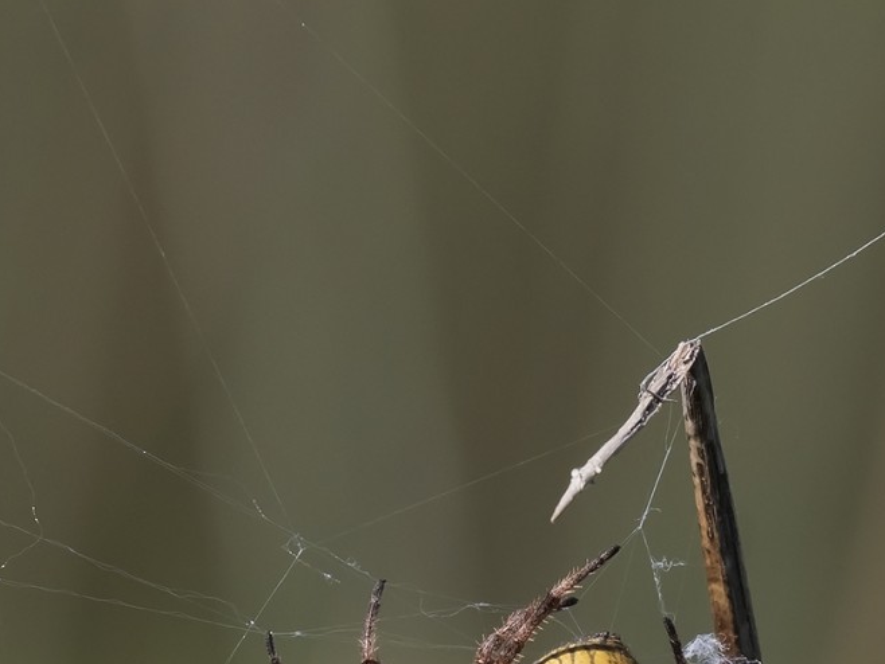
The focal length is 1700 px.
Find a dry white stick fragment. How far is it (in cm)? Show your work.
Location: (635, 418)
Opposite edges: (552, 520), (698, 340)
Size in the image = √((698 - 552)² + (520 - 340)²) = 232 px
True size ≈ 1.2 cm
Depth = focal length × true size / size in the image = 1700 × 1.2 / 232 = 8.8 cm
